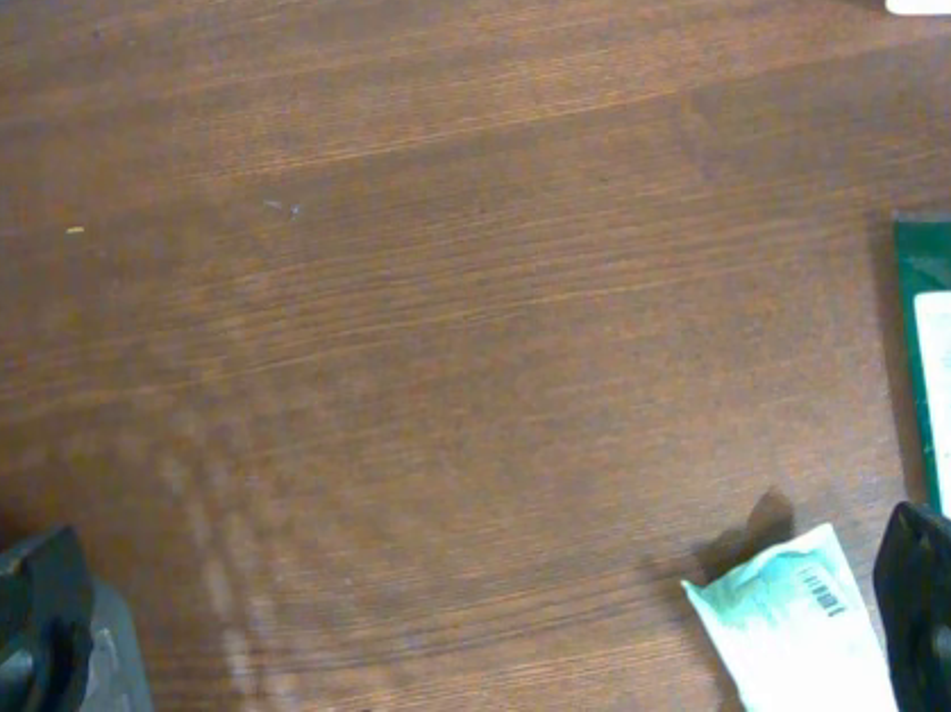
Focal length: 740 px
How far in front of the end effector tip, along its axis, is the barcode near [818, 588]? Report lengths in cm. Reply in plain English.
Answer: 18.0 cm ahead.
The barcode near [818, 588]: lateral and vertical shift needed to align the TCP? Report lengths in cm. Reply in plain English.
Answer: 16.6 cm right and 19.9 cm down.
